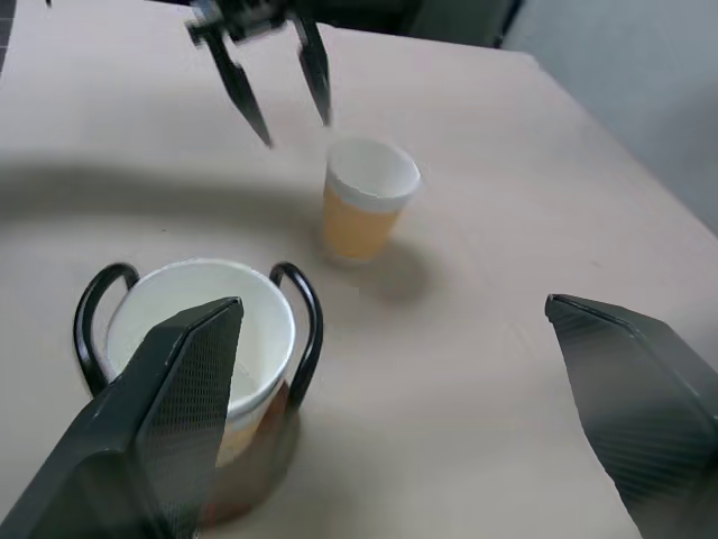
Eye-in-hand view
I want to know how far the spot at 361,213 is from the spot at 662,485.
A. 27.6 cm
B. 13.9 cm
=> A.
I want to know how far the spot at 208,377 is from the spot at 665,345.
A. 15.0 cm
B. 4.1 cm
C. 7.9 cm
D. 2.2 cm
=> C.
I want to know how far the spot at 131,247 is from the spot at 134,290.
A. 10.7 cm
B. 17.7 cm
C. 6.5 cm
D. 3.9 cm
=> B.
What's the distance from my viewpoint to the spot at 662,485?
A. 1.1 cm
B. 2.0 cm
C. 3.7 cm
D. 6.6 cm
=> D.
